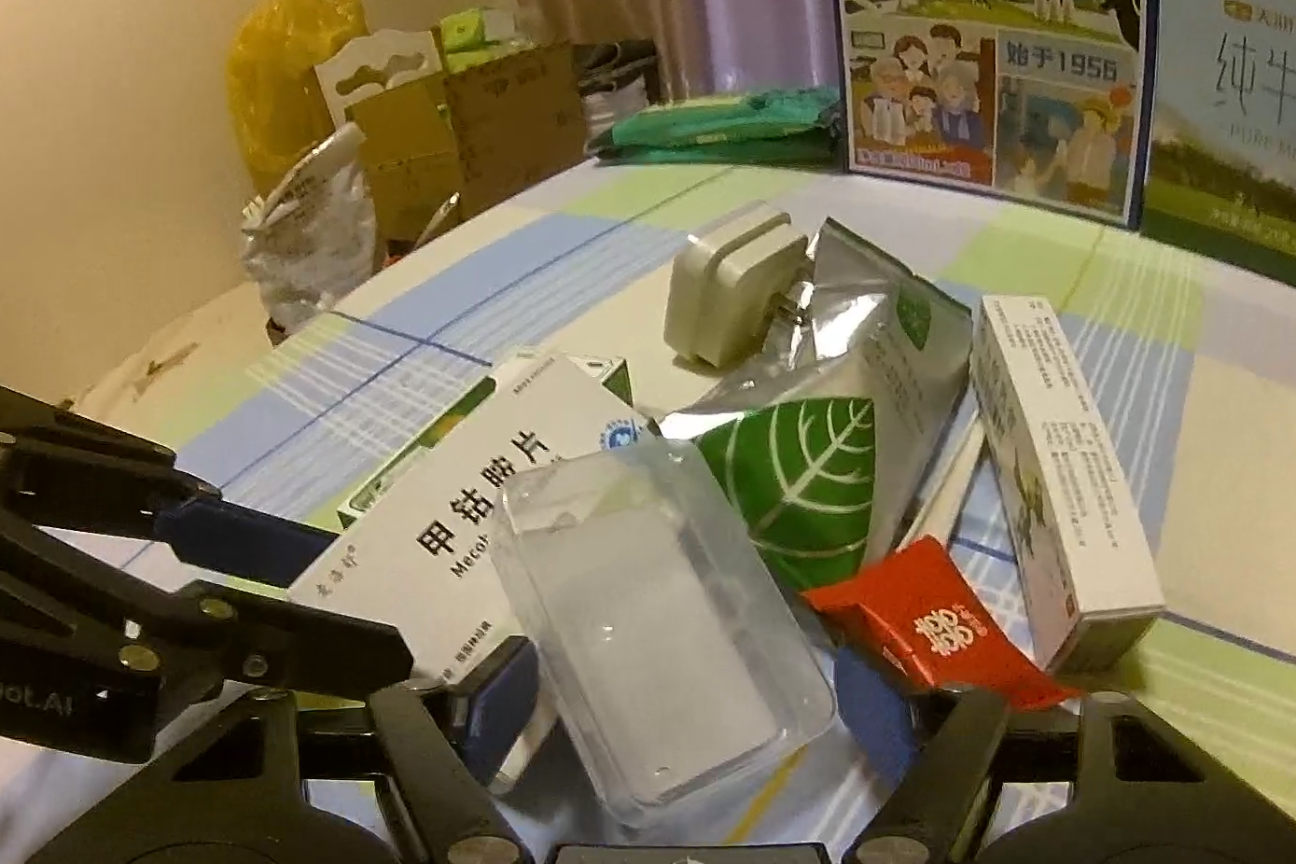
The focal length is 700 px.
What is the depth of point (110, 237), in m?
1.067
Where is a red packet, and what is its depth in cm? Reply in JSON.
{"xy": [931, 624], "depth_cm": 16.9}
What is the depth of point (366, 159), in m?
1.067
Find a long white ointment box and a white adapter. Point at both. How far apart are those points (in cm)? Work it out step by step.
Long white ointment box: at (1062, 494), depth ≈ 16.8 cm
White adapter: at (731, 284), depth ≈ 26.4 cm
Gap in the image plane ≈ 11.5 cm
Depth gap = 26.4 - 16.8 = 9.6 cm
Total distance = √(gap in the image plane² + depth gap²) = √(11.5² + 9.6²) = 15.0 cm
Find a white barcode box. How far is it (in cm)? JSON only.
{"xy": [465, 531], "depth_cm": 17.5}
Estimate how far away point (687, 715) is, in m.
0.127
